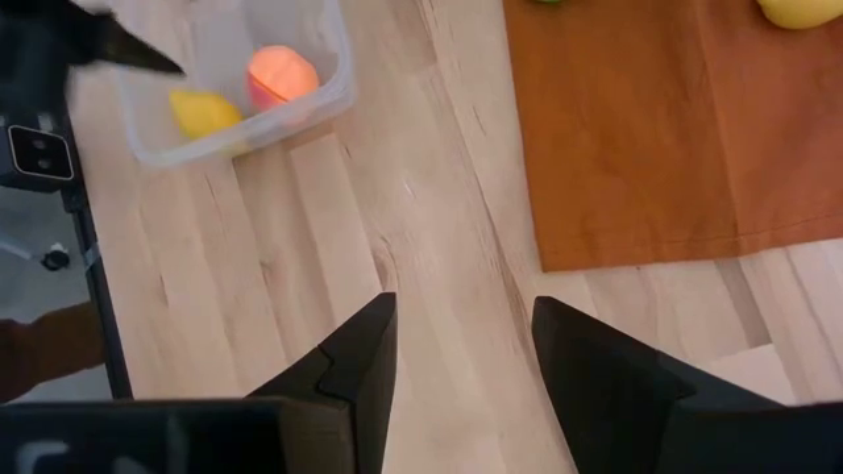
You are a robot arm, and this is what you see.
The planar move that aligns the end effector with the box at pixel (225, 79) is 7 inches to the left and 2 inches up.
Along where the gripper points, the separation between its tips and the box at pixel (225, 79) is 11 inches.
